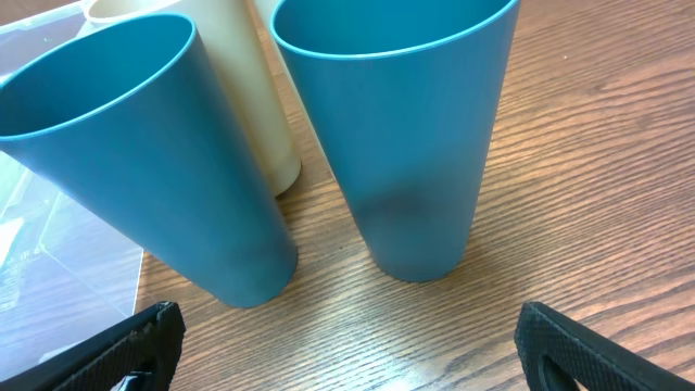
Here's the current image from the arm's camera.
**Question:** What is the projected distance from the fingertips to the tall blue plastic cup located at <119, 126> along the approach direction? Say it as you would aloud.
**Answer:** forty-seven millimetres

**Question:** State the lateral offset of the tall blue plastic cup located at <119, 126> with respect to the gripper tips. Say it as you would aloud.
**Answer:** left seventy-eight millimetres

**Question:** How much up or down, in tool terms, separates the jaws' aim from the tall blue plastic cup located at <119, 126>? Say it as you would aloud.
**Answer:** up forty-two millimetres

